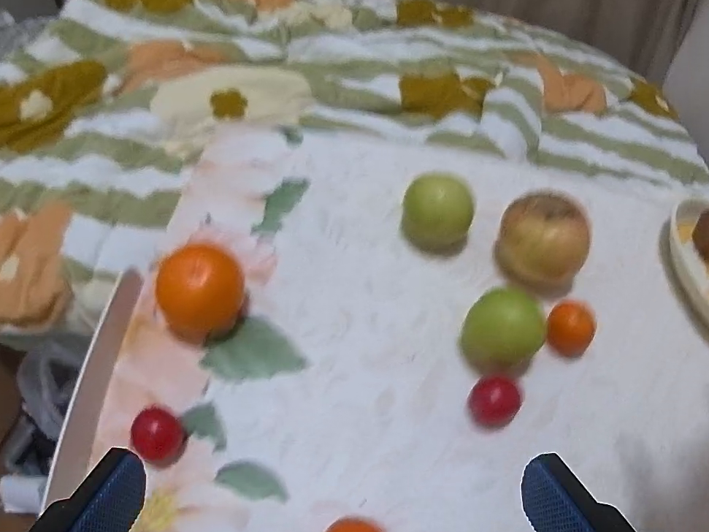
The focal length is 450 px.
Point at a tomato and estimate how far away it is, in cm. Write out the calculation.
Position in the image: (494, 400)
Endpoints: (495, 375), (495, 427)
Size in pixels = 427 - 375 = 52 px
Actual size ≈ 3.1 cm
Distance = focal length · actual size / size in pixels = 450 · 3.1 / 52 = 26.8 cm
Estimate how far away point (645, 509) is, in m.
0.237
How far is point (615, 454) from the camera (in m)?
0.259
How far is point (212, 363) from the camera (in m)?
0.283
